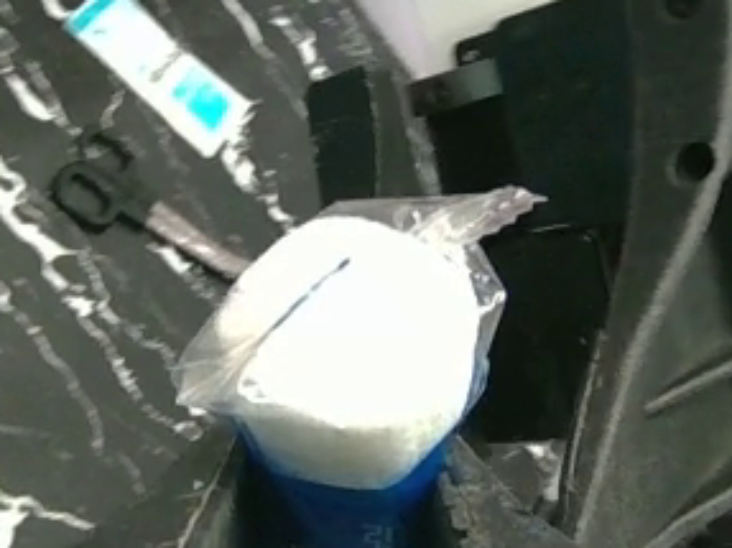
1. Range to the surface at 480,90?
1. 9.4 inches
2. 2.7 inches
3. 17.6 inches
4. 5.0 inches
1. 9.4 inches
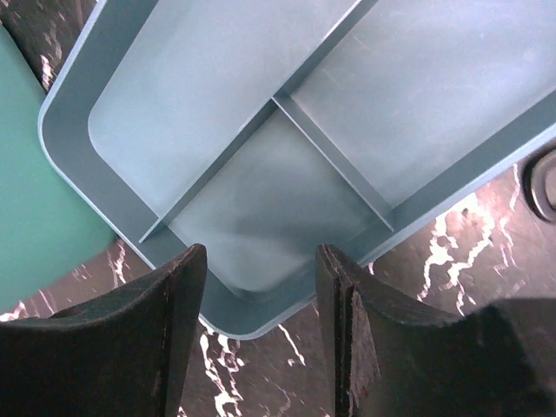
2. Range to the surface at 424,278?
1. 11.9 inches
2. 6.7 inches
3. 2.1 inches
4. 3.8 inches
2. 6.7 inches
